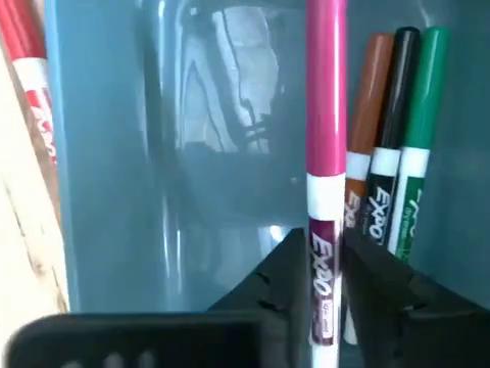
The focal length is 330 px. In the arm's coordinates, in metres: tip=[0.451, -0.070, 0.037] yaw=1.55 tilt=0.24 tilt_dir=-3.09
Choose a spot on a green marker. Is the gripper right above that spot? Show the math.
Green marker: at (428, 85)
Where the gripper would land: (327, 240)
Offset right in the picture ≈ 0.041 m
Offset up in the picture ≈ 0.055 m
Picture right, in the arm's axes = (cos(yaw), sin(yaw)) = (cos(1.55), sin(1.55)) = (0.021, 1.000)
Picture up, in the arm's axes = (-sin(yaw), cos(yaw)) = (-1.000, 0.021)
Move = offset right × picture right + offset up × picture up = 0.041 × (0.021, 1.000) + 0.055 × (-1.000, 0.021) = (-0.054, 0.042) m
Target = tip + move = (0.451, -0.070) + (-0.054, 0.042) = (0.397, -0.028) m
Length of the move = √((-0.054)² + 0.042²) = 0.068 m
Lined up (within 0.02 m)? 0.068 ≥ 0.02, so no
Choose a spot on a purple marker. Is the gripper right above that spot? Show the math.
Purple marker: at (322, 170)
Where the gripper would land: (327, 240)
Offset right in the picture ≈ -0.003 m
Offset up in the picture ≈ 0.025 m
Picture right, in the arm's axes = (cos(yaw), sin(yaw)) = (cos(1.55), sin(1.55)) = (0.021, 1.000)
Picture up, in the arm's axes = (-sin(yaw), cos(yaw)) = (-1.000, 0.021)
Move = offset right × picture right + offset up × picture up = -0.003 × (0.021, 1.000) + 0.025 × (-1.000, 0.021) = (-0.025, -0.002) m
Target = tip + move = (0.451, -0.070) + (-0.025, -0.002) = (0.426, -0.072) m
Length of the move = √((-0.025)² + (-0.002)²) = 0.025 m
Lined up (within 0.02 m)? 0.025 ≥ 0.02, so no
